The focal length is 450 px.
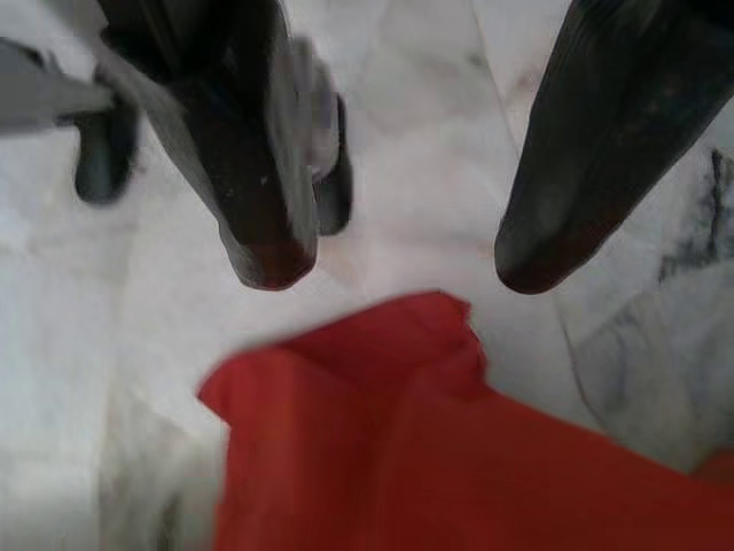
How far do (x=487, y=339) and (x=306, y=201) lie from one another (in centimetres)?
57.8

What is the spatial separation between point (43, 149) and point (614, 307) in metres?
0.815

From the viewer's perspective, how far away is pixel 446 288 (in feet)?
2.051

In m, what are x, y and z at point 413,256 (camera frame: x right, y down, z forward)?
(0.059, -0.034, 0.622)

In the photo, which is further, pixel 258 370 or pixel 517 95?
pixel 517 95

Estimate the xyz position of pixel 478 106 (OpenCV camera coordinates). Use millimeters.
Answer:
(151, -243, 623)

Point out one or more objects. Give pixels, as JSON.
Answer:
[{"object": "pillow", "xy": [459, 447]}]

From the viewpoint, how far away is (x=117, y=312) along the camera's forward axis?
0.602 metres

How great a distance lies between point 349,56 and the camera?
0.615 meters

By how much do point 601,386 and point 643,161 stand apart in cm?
67.8

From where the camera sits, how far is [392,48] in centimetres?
61.7

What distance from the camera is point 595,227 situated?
7.4cm

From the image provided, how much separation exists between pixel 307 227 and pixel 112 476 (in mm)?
681

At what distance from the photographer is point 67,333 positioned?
1.968ft

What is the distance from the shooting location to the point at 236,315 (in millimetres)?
611

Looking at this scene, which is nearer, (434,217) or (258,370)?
(258,370)

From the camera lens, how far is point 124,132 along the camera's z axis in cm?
58.2
